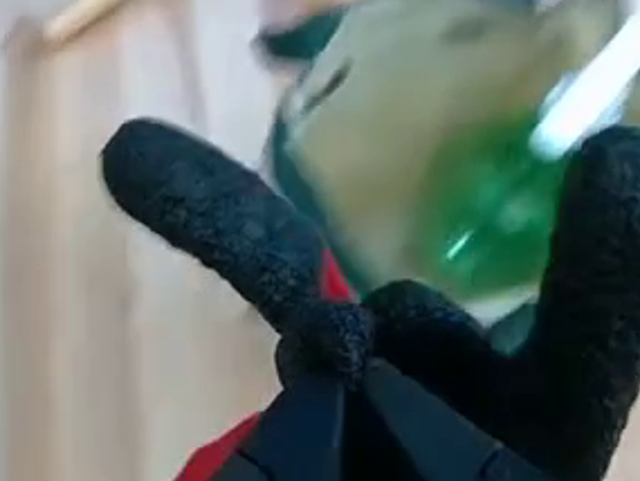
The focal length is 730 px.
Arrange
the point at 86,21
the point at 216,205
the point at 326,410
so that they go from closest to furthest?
the point at 326,410
the point at 216,205
the point at 86,21

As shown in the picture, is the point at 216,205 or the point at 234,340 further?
the point at 234,340

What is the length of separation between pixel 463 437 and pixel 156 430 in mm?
298

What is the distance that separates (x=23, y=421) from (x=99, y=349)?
0.166 ft

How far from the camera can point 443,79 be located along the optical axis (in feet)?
1.01

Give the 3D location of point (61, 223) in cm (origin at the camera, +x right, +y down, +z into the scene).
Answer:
(-14.6, -0.9, 40.9)

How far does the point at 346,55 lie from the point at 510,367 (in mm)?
202

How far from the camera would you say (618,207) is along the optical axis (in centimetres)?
10.6

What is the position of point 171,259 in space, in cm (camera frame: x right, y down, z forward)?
(-8.2, 1.1, 39.9)

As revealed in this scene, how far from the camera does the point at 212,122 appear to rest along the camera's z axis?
1.464 ft

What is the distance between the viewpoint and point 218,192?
12.5 cm

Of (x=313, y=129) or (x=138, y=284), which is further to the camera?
(x=138, y=284)

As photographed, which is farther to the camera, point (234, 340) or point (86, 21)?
point (86, 21)

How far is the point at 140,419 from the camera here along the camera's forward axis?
0.35m

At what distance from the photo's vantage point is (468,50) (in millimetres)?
309

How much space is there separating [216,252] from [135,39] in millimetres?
394

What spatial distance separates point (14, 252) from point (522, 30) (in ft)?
0.93

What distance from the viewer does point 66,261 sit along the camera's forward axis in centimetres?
39.8

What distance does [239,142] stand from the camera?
0.44 meters

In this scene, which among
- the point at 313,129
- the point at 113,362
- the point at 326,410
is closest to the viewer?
the point at 326,410

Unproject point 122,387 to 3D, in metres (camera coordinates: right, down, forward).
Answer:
(-0.100, 0.074, 0.362)

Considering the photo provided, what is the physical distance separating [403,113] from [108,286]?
0.19 metres

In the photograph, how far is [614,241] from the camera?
10.6 cm
